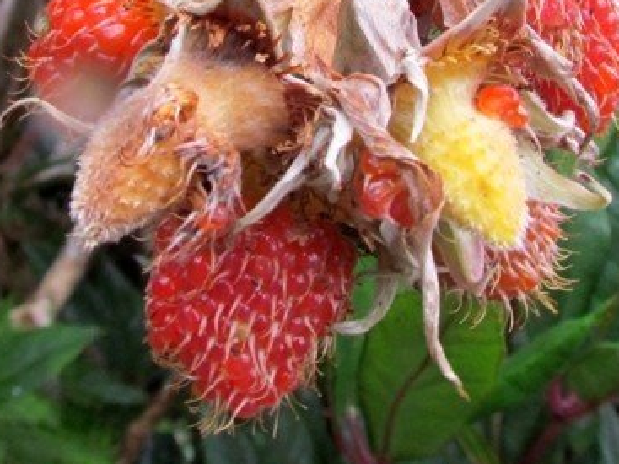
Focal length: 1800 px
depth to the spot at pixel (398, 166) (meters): 0.160
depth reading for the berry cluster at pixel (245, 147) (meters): 0.166
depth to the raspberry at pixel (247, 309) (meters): 0.168
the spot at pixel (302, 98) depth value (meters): 0.165
